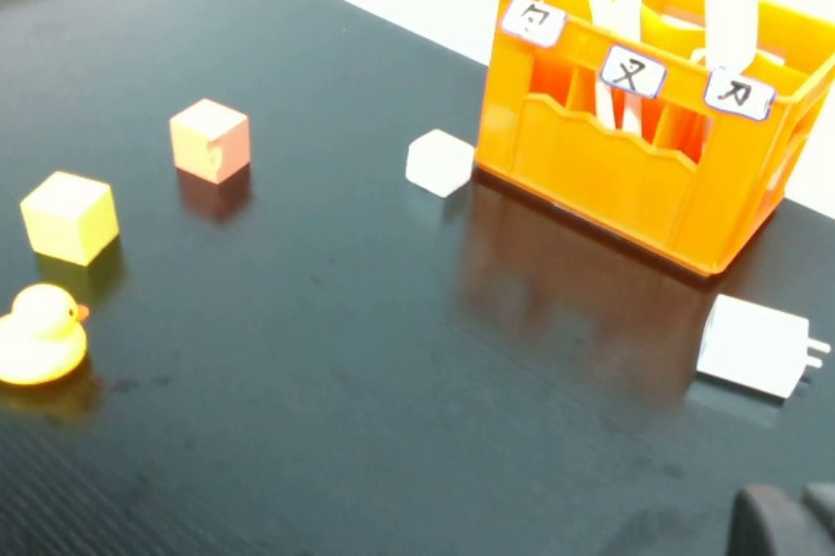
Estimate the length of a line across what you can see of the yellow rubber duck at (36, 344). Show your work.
True span: about 5.1 cm
Edge pixels: (36, 283), (36, 386)
Span in pixels = 386 - 283 = 103 px
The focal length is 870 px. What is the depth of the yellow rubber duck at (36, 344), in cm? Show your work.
Distance = focal length * true span / span in pixels = 870 * 5.1 / 103 = 43.1 cm
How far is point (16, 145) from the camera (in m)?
0.580
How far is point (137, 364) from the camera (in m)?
0.460
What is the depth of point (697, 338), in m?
0.533
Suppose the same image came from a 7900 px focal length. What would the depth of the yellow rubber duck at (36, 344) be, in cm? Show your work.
Distance = focal length * true span / span in pixels = 7900 * 5.1 / 103 = 391.2 cm
